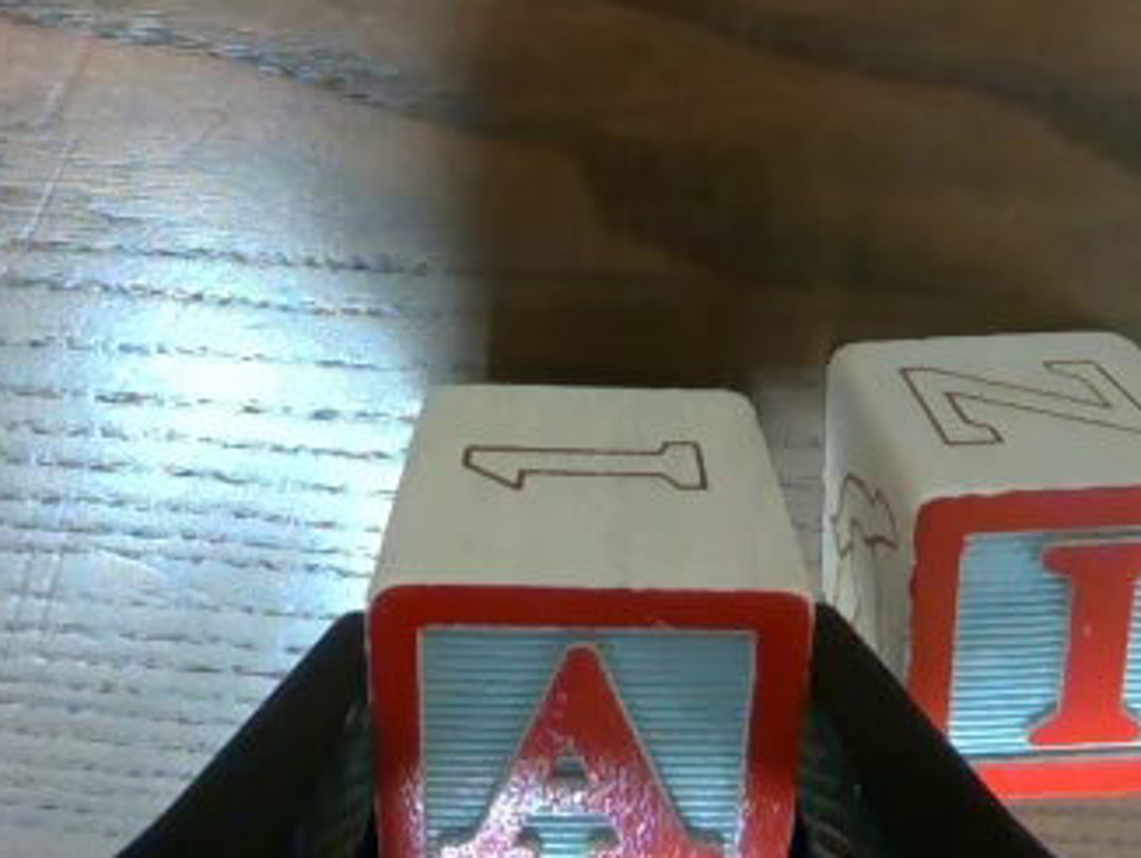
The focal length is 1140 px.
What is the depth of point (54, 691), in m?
0.127
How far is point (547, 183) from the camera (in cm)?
10.9
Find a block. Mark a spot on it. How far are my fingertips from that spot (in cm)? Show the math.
Where the fingertips would meet: at (564, 670), depth: about 9.5 cm
Block: at (1051, 506), depth: about 8.6 cm
Ahead = object depth - fingertip depth = 8.6 - 9.5 = -0.9 cm
Right of the fingertips: about 3.7 cm
Down from the fingertips: about -1.6 cm
Total distance = sqrt(ahead^2 + right^2 + down^2) = sqrt((-0.9)^2 + 3.7^2 + (-1.6)^2) = 4.1 cm
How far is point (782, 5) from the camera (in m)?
0.103
